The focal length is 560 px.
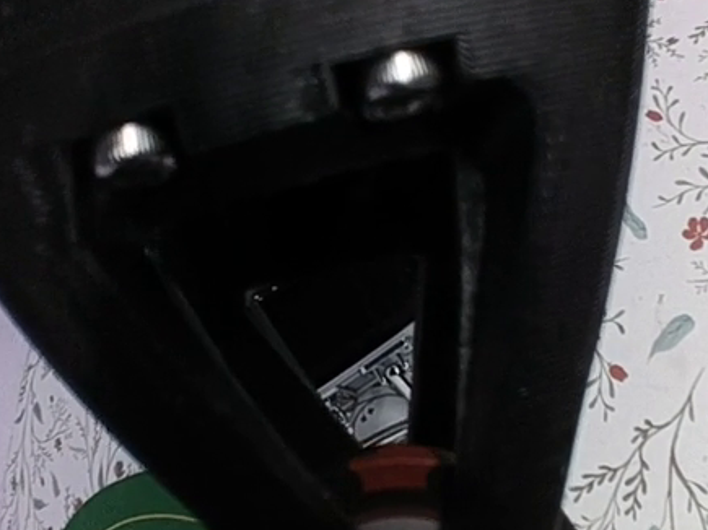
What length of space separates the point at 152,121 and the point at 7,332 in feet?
2.114

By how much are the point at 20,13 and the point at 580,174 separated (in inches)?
1.77

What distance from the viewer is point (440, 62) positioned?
4.0cm

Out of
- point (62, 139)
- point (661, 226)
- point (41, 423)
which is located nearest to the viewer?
point (62, 139)

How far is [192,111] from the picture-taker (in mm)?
38

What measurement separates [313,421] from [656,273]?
0.779 feet

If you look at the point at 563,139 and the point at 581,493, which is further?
the point at 581,493

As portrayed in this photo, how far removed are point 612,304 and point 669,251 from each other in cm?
4.2

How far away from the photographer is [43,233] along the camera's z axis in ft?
0.124

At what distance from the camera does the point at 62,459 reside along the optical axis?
0.469m

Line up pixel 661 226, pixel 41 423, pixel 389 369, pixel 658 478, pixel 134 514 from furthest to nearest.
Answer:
pixel 41 423 → pixel 134 514 → pixel 389 369 → pixel 661 226 → pixel 658 478

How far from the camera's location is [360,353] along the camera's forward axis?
0.298 m

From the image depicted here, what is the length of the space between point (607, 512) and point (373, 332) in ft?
0.509

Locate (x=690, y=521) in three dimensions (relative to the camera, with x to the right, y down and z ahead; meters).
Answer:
(0.155, 0.124, 0.208)

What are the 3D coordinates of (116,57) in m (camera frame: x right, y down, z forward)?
(-0.017, -0.014, 0.035)

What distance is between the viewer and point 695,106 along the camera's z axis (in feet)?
0.895

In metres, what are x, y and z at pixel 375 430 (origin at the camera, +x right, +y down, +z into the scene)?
(0.011, 0.096, 0.314)

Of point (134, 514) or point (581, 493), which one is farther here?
point (134, 514)

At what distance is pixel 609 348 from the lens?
0.853 ft

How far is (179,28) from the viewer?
1.40 inches

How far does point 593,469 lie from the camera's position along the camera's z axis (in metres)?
0.243

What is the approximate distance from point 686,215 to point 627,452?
5.07 inches

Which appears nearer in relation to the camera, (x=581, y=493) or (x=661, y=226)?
(x=581, y=493)
